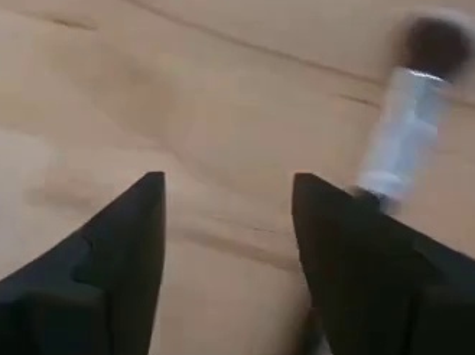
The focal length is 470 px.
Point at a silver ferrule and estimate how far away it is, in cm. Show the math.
Location: (403, 139)
Edge pixels: (377, 128), (429, 146)
Apparent size = sqrt((429 - 377)^2 + (146 - 128)^2) = 55 px
Actual size ≈ 1.9 cm
Distance = focal length * actual size / apparent size = 470 * 1.9 / 55 = 16.2 cm
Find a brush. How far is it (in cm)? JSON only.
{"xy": [441, 46], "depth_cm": 17.7}
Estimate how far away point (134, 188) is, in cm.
9.6
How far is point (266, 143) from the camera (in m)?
0.164
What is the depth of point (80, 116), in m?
0.168
